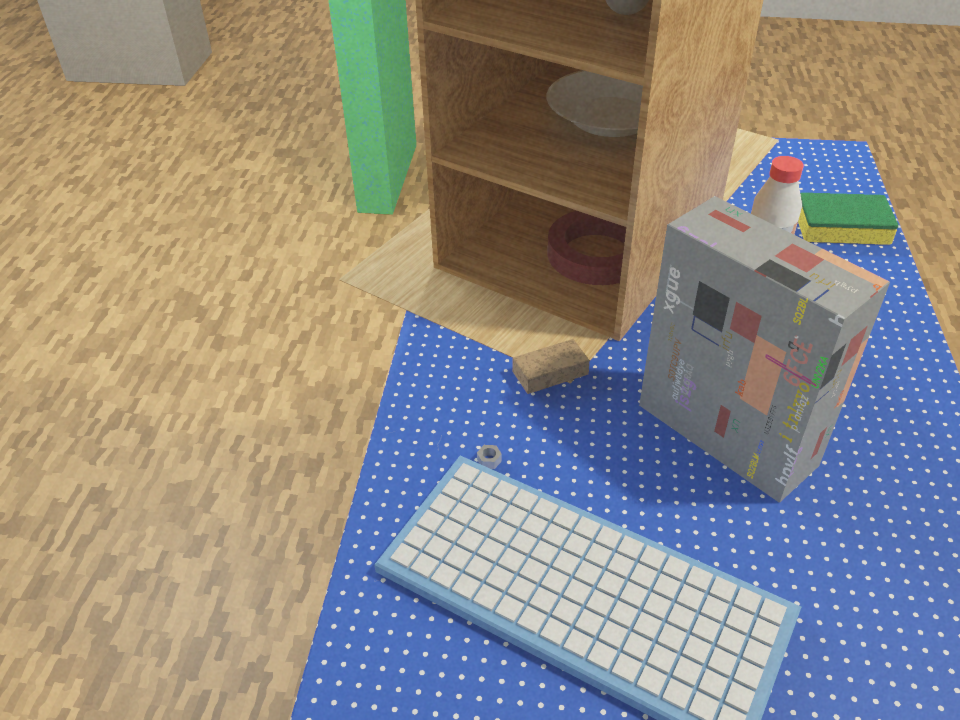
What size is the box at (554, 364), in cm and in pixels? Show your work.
Physical size: about 7.0 cm
Edges: (517, 376), (584, 355)
Apparent size = sqrt((584 - 517)^2 + (376 - 355)^2) = 70 px
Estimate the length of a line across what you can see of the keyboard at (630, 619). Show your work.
Physical size: about 29.9 cm
Edges: (408, 521), (773, 682)
Apparent size = sqrt((773 - 408)^2 + (682 - 521)^2) = 399 px
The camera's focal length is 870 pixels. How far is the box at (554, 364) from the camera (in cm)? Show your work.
Distance = focal length * physical size / apparent size = 870 * 7.0 / 70 = 87.0 cm
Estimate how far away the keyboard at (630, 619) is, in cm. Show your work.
Distance = focal length * physical size / apparent size = 870 * 29.9 / 399 = 65.2 cm
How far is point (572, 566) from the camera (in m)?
0.68
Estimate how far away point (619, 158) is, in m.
0.87
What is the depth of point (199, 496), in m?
1.94
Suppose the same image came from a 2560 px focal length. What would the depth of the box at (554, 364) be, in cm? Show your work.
Distance = focal length * physical size / apparent size = 2560 * 7.0 / 70 = 256.0 cm
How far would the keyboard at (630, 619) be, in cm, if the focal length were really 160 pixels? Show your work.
Distance = focal length * physical size / apparent size = 160 * 29.9 / 399 = 12.0 cm
